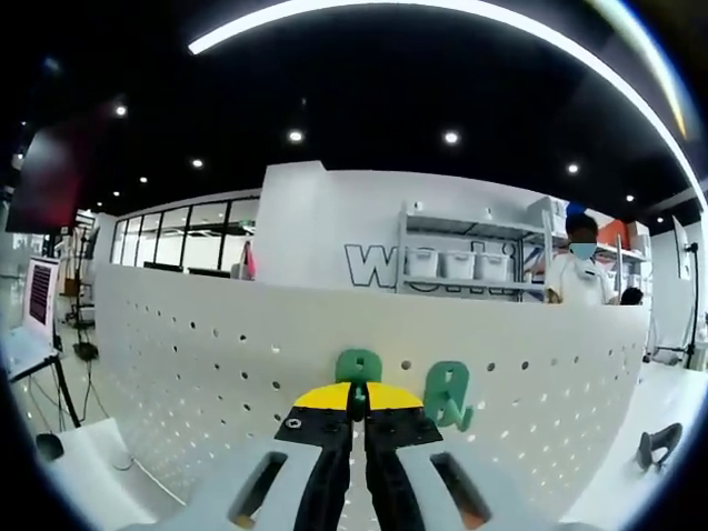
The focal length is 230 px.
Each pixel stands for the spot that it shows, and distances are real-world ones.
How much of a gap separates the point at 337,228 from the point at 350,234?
175 millimetres

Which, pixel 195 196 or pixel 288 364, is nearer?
pixel 288 364

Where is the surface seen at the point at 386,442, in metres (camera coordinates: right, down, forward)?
(0.010, 0.059, 0.061)

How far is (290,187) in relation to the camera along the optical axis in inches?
102.01

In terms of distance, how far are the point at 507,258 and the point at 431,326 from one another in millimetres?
2156

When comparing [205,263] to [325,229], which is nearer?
[325,229]

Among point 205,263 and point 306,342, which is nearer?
point 306,342

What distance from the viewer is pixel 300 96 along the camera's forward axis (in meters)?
1.965

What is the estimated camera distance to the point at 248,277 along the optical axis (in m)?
2.401

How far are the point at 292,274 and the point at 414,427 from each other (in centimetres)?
246.3

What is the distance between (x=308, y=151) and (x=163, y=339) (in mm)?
3011

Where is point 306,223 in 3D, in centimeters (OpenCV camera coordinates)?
(-52.0, -45.5, 250.0)

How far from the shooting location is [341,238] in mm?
2630

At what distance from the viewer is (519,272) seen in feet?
7.352

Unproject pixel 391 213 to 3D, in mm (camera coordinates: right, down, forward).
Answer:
(424, -585, 2589)

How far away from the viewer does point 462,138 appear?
84.75 inches

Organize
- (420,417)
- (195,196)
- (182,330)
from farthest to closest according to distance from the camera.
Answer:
1. (195,196)
2. (182,330)
3. (420,417)

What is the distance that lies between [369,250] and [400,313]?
2.464 m

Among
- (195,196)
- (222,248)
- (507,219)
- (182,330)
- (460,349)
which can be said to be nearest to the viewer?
(460,349)

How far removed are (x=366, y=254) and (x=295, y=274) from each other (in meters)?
0.798

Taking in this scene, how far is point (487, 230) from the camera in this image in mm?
2127

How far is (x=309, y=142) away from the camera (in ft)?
8.554

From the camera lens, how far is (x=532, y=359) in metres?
0.106
